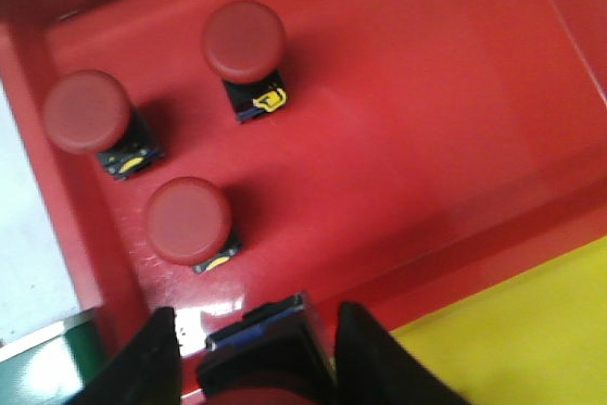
Would tapping the red tray located at (431,162) from the left move it closer to the middle of the image?
No.

Should a rope on the red tray located at (431,162) be pulled rightwards to centre it in the frame?
No.

